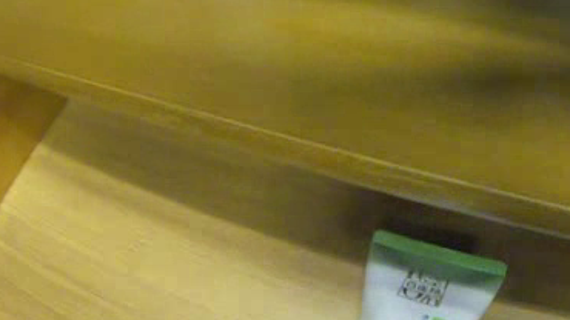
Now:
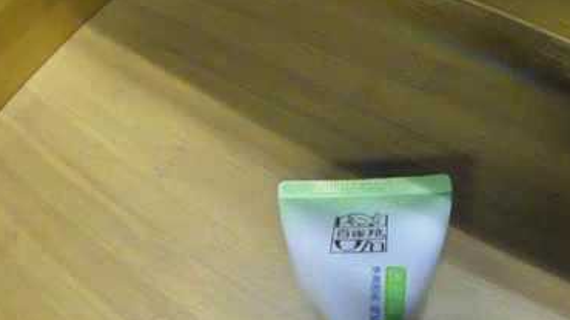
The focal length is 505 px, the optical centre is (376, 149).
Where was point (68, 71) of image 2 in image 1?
[34, 190]
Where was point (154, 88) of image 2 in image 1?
[111, 194]
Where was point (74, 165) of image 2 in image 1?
[61, 271]
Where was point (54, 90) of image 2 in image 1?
[26, 208]
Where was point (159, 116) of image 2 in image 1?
[121, 218]
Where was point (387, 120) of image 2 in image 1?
[311, 192]
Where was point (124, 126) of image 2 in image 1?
[94, 232]
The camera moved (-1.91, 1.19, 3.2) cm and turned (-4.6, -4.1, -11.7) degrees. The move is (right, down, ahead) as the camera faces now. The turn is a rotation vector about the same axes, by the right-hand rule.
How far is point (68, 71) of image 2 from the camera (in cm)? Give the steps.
Match in image 1: (34, 190)
Lens distortion: too large to triangulate
Depth ≈ 21.0 cm
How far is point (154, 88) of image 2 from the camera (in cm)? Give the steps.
Match in image 1: (111, 194)
Lens distortion: too large to triangulate
Depth ≈ 20.4 cm
